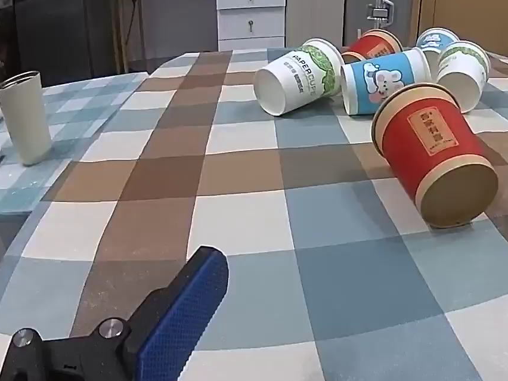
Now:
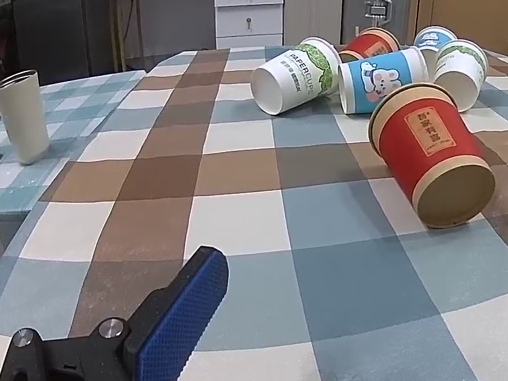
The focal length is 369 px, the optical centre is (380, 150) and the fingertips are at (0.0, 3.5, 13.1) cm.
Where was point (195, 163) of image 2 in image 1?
[198, 163]
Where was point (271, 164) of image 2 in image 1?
[274, 165]
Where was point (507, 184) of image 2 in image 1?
out of view
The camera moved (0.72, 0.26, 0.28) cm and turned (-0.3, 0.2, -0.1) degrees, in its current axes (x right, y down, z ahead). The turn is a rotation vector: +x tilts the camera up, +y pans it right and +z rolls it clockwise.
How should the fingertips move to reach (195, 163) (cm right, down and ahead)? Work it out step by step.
In image 1: (198, 163)
Lens distortion: too large to triangulate
Estimated depth ≈ 32.8 cm
Right of the camera ≈ -18.0 cm
Down from the camera ≈ 1.2 cm
Offset = (right, down, depth) − fingertips = (-18.0, 1.2, 32.8) − (0.0, 3.5, 13.1) = (-18.0, -2.3, 19.7) cm
Is that point where the fingertips would close? no
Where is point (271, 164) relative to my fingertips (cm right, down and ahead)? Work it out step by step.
In image 1: (274, 165)
Lens distortion: small
Without the rotation = (274, 165) rotated by (0.3, -0.2, 0.1) degrees = (273, 163)
Shift in x = 273 − 271 = 2 px, too small to triangulate
Estimated depth ≈ 33.7 cm
Right of the camera ≈ -10.3 cm
Down from the camera ≈ 1.3 cm
Offset = (right, down, depth) − fingertips = (-10.3, 1.3, 33.7) − (0.0, 3.5, 13.1) = (-10.3, -2.2, 20.6) cm
Is that point where the fingertips would close? no
